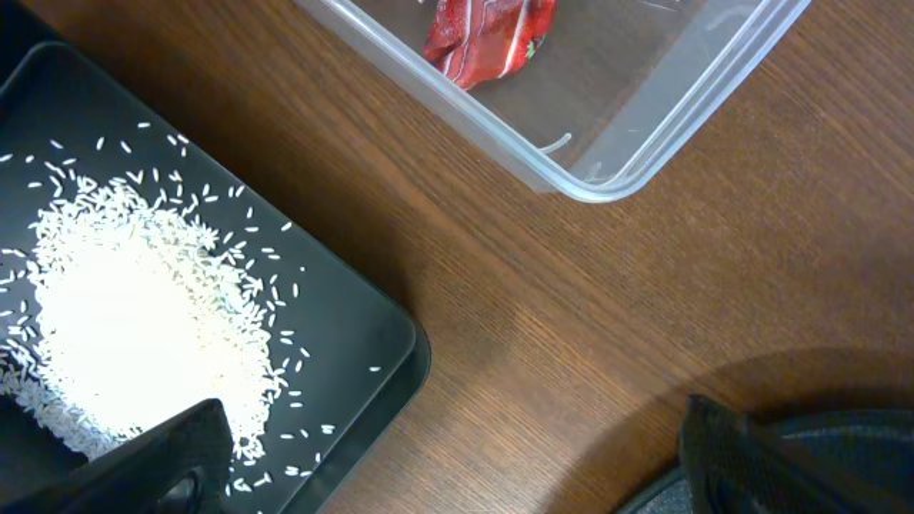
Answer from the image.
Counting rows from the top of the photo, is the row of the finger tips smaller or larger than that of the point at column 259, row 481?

smaller

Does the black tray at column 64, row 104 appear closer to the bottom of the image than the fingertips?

no

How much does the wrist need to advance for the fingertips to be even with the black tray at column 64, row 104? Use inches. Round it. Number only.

7

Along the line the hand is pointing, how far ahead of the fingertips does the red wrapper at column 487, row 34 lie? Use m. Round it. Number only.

0.17

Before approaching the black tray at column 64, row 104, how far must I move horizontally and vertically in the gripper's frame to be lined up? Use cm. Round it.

left 20 / up 4

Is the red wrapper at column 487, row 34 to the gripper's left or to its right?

right

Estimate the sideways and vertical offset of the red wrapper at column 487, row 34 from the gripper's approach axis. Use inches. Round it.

right 1 / up 3

